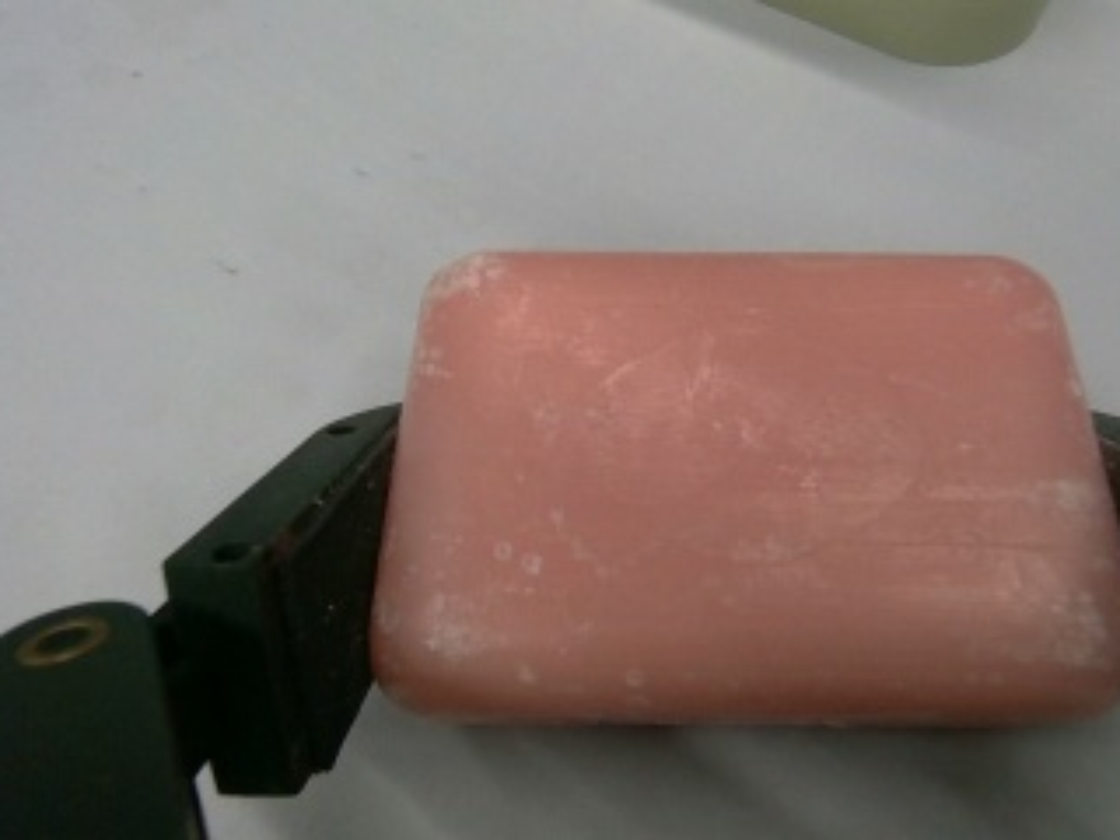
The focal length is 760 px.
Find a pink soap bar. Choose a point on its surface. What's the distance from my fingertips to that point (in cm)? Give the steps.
Where the fingertips would meet: pixel (727, 464), depth ≈ 11.2 cm
Pink soap bar: pixel (754, 516), depth ≈ 7.0 cm
Ahead = object depth − fingertip depth = 7.0 − 11.2 = -4.2 cm
Right of the fingertips ≈ -0.1 cm
Down from the fingertips ≈ 0.2 cm
Total distance = √(ahead² + right² + down²) = √((-4.2)² + (-0.1)² + 0.2²) = 4.2 cm
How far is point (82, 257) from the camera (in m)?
0.13
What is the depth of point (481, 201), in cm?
13.0
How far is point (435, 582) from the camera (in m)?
0.07
